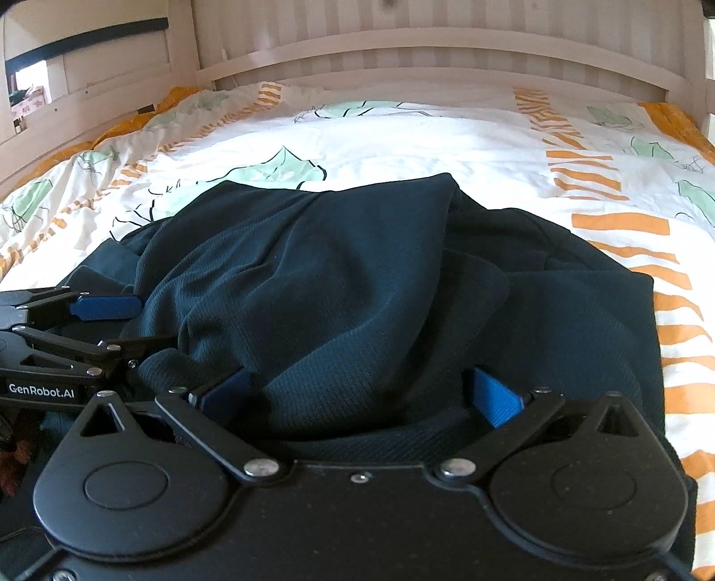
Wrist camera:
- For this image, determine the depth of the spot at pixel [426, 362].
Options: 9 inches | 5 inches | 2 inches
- 5 inches
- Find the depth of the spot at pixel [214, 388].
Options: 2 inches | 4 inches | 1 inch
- 4 inches
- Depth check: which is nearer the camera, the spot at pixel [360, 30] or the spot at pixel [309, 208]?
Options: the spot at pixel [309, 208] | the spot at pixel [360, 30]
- the spot at pixel [309, 208]
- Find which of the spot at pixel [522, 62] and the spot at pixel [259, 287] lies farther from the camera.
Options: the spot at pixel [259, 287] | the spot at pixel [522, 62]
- the spot at pixel [522, 62]
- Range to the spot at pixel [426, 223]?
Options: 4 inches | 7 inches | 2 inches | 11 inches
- 7 inches
